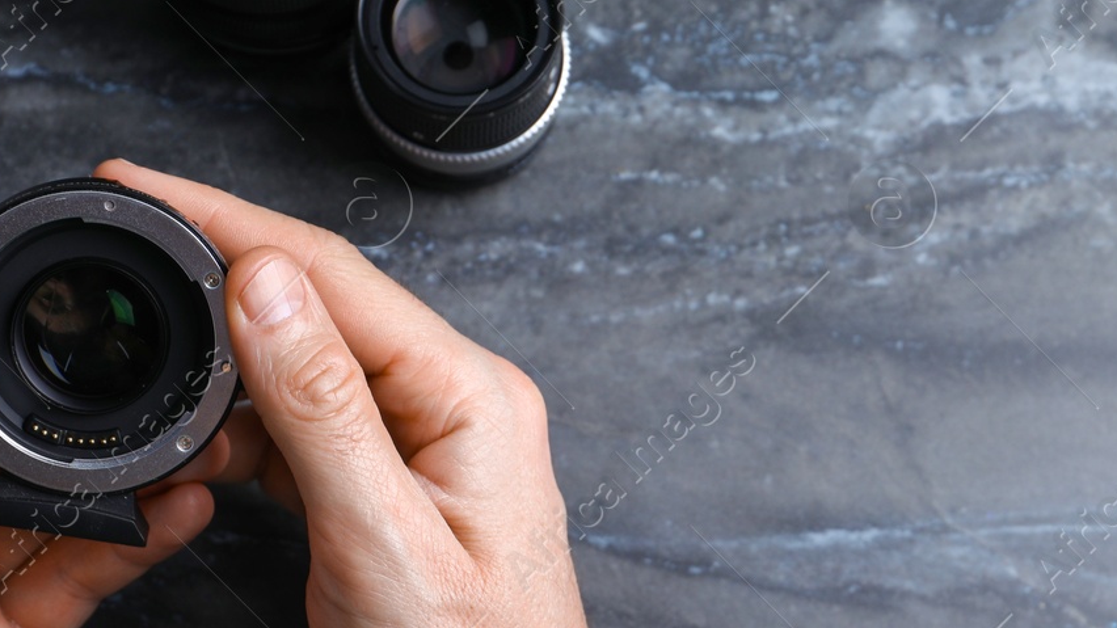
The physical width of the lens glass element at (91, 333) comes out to 3.4cm.
